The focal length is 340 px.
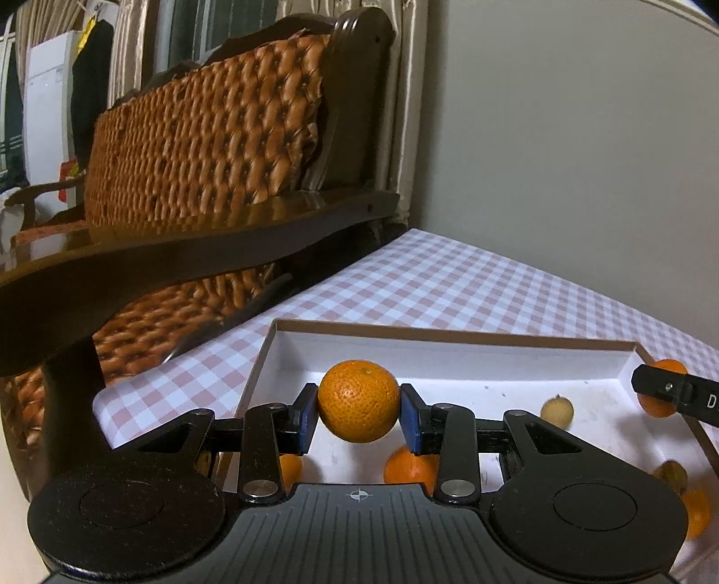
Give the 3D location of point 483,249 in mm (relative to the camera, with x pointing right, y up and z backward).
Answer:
(207, 101, -528)

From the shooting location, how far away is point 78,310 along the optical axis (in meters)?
0.184

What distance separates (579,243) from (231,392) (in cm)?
53.7

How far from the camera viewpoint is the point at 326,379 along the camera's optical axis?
142mm

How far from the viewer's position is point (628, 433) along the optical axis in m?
0.200

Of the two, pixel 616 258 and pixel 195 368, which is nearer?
pixel 195 368

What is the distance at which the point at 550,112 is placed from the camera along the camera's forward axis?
402 mm

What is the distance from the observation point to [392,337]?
0.771ft

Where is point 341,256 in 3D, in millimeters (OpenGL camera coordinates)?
(-26, 82, -507)

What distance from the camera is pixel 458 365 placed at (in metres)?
0.243

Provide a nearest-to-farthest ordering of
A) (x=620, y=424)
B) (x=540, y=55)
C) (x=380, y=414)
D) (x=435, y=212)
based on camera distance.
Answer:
(x=380, y=414) → (x=620, y=424) → (x=540, y=55) → (x=435, y=212)

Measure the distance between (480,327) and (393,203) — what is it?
296mm

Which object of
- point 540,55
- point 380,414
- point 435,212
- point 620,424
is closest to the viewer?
point 380,414

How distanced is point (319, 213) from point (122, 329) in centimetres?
41.2

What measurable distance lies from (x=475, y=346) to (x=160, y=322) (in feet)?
1.758

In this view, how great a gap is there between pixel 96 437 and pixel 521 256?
2.113 feet

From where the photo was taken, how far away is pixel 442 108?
0.507 meters

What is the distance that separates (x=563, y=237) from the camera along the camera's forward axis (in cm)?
47.4

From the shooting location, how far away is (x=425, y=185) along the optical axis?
0.590m

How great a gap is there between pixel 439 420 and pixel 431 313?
0.247 m

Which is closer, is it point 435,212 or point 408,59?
point 408,59

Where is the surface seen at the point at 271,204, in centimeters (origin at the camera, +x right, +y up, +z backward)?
(-11.5, 13.8, -41.4)

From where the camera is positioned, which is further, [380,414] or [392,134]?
[392,134]
